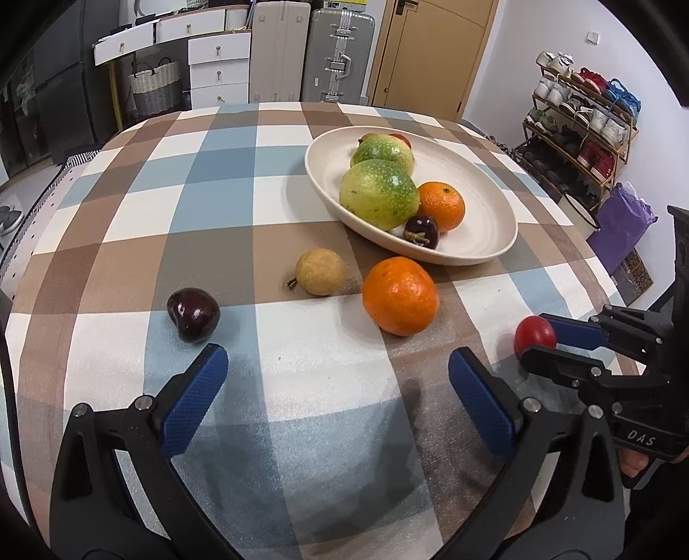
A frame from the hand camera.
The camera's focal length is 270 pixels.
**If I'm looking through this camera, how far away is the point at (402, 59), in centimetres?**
About 176.5 centimetres

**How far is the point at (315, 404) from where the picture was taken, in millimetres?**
About 132 millimetres

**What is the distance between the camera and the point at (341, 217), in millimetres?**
About 198 millimetres

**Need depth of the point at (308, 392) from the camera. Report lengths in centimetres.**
About 13.6 centimetres

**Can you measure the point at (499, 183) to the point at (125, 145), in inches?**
About 23.8 inches

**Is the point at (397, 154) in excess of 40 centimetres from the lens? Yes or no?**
No

